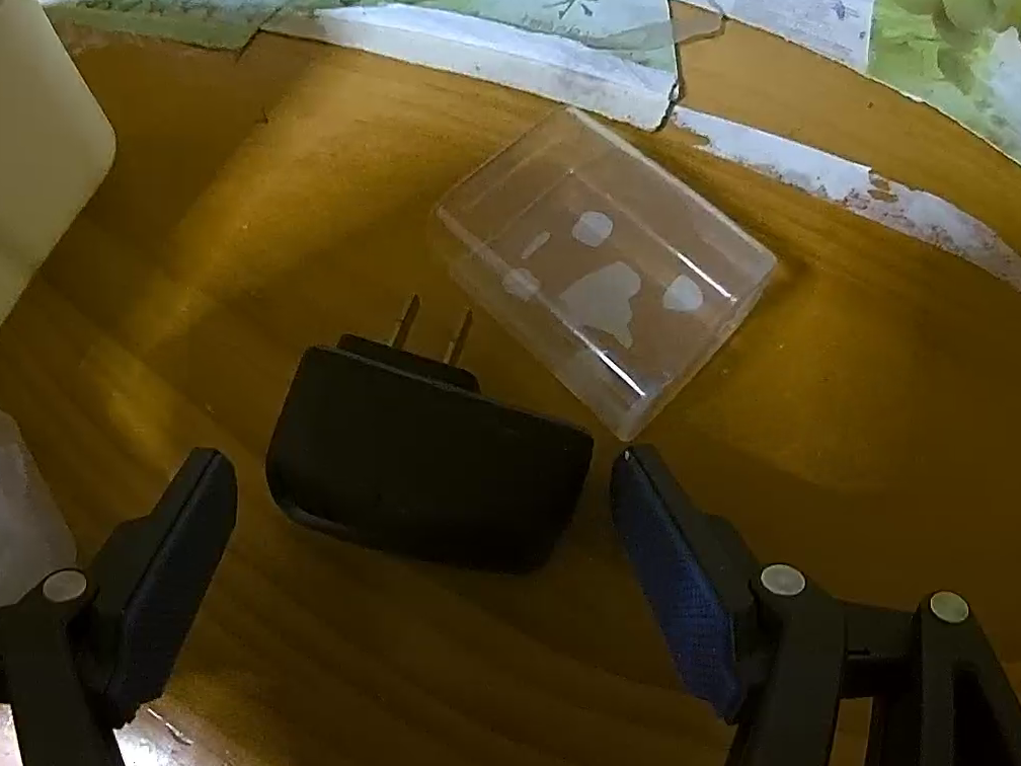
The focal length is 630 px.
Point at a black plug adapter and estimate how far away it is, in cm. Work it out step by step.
Location: (424, 455)
Opposite edges: (290, 388), (581, 482)
Size in the image = √((581 - 290)² + (482 - 388)²) = 306 px
Real size ≈ 5.7 cm
Distance = focal length · real size / size in the image = 630 · 5.7 / 306 = 11.7 cm
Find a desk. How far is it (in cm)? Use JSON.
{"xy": [872, 485], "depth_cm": 10.8}
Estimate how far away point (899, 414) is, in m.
0.11
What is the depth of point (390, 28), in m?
0.20
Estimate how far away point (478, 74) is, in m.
0.18
